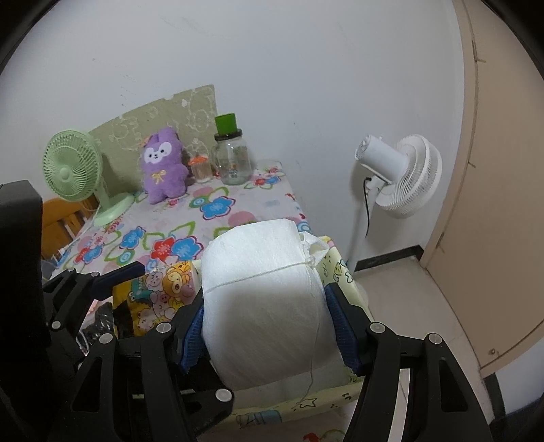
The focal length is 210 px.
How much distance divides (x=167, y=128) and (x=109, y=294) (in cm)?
58.3

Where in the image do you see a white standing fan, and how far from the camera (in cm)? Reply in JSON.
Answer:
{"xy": [401, 177], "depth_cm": 52.3}

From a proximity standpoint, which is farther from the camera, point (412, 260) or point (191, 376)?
point (412, 260)

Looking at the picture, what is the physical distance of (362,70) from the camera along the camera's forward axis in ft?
1.591

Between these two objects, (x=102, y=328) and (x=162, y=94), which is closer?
(x=102, y=328)

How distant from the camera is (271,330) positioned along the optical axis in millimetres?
89

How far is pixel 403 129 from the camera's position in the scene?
622 mm

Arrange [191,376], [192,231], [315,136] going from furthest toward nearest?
[315,136], [192,231], [191,376]

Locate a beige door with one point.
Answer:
(503, 203)

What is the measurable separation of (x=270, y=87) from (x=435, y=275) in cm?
131.0

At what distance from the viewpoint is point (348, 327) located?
7.4 cm

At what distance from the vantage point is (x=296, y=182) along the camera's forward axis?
0.731 m

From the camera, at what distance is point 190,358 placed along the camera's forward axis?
69mm

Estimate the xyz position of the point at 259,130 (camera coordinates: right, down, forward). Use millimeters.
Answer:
(-35, -321, 597)

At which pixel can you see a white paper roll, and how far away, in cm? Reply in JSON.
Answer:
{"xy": [261, 272], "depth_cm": 10.2}

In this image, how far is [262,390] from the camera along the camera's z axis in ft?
0.503

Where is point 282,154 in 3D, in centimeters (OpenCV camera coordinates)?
(3.8, -26.0, 65.6)

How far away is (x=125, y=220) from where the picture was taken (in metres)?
0.494

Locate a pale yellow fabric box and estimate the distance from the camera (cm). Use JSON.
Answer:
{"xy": [340, 268], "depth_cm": 18.2}

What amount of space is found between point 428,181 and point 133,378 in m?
0.644

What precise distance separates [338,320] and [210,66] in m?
0.665
